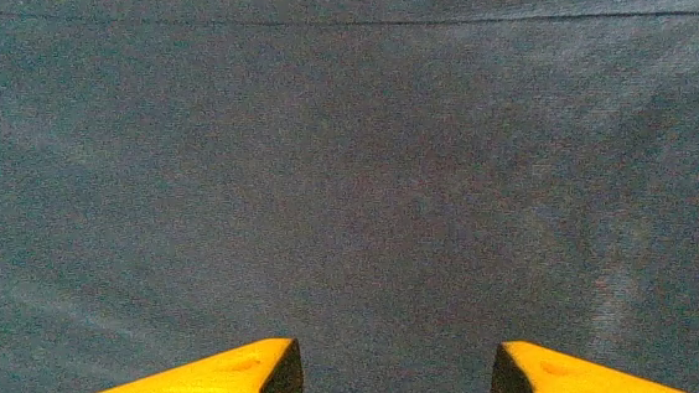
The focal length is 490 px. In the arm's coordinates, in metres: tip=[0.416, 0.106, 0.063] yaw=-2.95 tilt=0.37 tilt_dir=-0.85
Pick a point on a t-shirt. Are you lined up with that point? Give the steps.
T-shirt: pixel (405, 161)
Where the gripper would land: (428, 284)
Gap right in the picture ≈ -0.006 m
Gap up in the picture ≈ 0.035 m
Picture right, in the arm's axes = (cos(yaw), sin(yaw)) = (cos(-2.95), sin(-2.95)) = (-0.982, -0.190)
Picture up, in the arm's axes = (-sin(yaw), cos(yaw)) = (0.190, -0.982)
Move = gap right · picture right + gap up · picture up = -0.006 · (-0.982, -0.190) + 0.035 · (0.190, -0.982) = (0.013, -0.033) m
Target = tip + move = (0.416, 0.106) + (0.013, -0.033) = (0.429, 0.073) m
Distance to move = √(0.013² + (-0.033)²) = 0.035 m
Lined up (within 0.02 m)? 0.035 ≥ 0.02, so no
